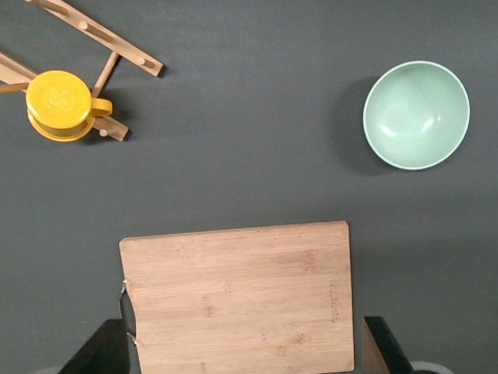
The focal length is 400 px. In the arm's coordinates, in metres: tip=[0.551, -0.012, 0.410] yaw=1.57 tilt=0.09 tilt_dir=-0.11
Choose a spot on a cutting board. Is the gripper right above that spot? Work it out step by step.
Cutting board: at (244, 303)
Spot straight below the gripper: (267, 184)
Error right in the picture ≈ -0.038 m
Error up in the picture ≈ -0.177 m
Picture right, in the arm's axes = (cos(yaw), sin(yaw)) = (cos(1.57), sin(1.57)) = (0.001, 1.000)
Picture up, in the arm's axes = (-sin(yaw), cos(yaw)) = (-1.000, 0.001)
Move = error right × picture right + error up × picture up = -0.038 × (0.001, 1.000) + (-0.177) × (-1.000, 0.001) = (0.177, -0.038) m
Target = tip + move = (0.551, -0.012) + (0.177, -0.038) = (0.728, -0.050) m
Distance to move = √(0.177² + (-0.038)²) = 0.181 m
Lined up (within 0.02 m)? 0.181 ≥ 0.02, so no
